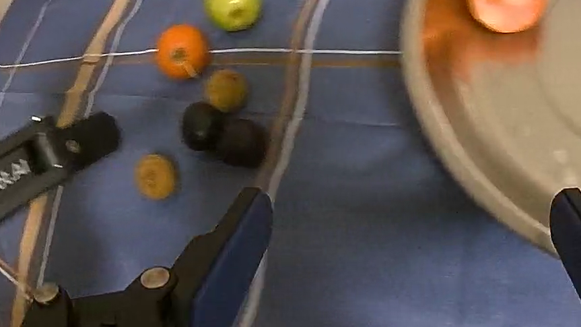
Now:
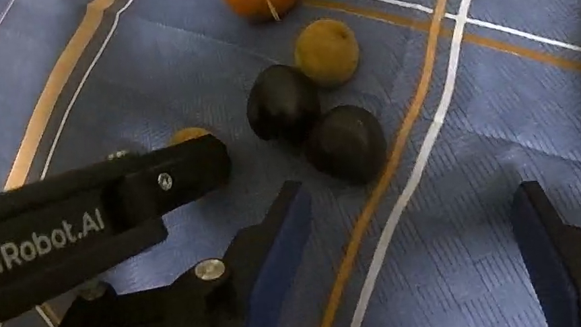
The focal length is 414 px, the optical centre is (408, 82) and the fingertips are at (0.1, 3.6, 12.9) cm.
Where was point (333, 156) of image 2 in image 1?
[232, 152]
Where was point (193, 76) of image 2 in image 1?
[148, 125]
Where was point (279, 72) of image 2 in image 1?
[195, 107]
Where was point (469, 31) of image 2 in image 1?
[316, 58]
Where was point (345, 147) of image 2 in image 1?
[238, 145]
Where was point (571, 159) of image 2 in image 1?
[385, 125]
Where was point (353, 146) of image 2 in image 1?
[243, 143]
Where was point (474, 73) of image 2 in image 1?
[322, 84]
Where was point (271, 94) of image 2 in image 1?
[192, 120]
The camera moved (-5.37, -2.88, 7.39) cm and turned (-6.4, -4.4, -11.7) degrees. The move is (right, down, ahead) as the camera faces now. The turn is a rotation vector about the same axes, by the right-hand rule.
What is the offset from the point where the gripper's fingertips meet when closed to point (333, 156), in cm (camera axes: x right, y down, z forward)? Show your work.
Same point in image 1: (232, 152)
Lens distortion: large, but it has little effect on this depth
Without the rotation = (232, 152) rotated by (6.4, 4.4, 11.7) degrees = (264, 72)
Shift in y = 72 - 156 = -84 px
Pixels from centre = 72 - 82 = -10 px
Depth = (focal length × move down - pixels from centre × move ahead) / shift = (414 × (-2.88) - (-10) × 7.39) / (-84) = (-1192.32 - (-73.9)) / (-84) = -1118.42 / (-84) = 13.3 cm
Right of the camera = (x - centre x) × depth / focal length = (333 - 408) × 13.3 / 414 = -2.4 cm
Down from the camera = (y - centre y) × depth / focal length = (156 - 82) × 13.3 / 414 = 2.4 cm
Offset = (right, down, depth) - fingertips = (-2.4, 2.4, 13.3) - (0.1, 3.6, 12.9) = (-2.5, -1.2, 0.4) cm
Between the fingers? maybe
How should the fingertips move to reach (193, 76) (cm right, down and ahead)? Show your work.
Same point in image 1: (148, 125)
Lens distortion: large, but it has little effect on this depth
Without the rotation = (148, 125) rotated by (6.4, 4.4, 11.7) degrees = (191, 30)
Shift in y = 30 - 76 = -46 px
Pixels from centre = 30 - 82 = -52 px
Depth = (focal length × move down - pixels from centre × move ahead) / shift = (414 × (-2.88) - (-52) × 7.39) / (-46) = (-1192.32 - (-384.28)) / (-46) = -808.04 / (-46) = 17.6 cm
Right of the camera ≈ -10.1 cm
Down from the camera ≈ -0.3 cm
Offset = (right, down, depth) - fingertips = (-10.1, -0.3, 17.6) - (0.1, 3.6, 12.9) = (-10.2, -3.9, 4.7) cm
Between the fingers? no
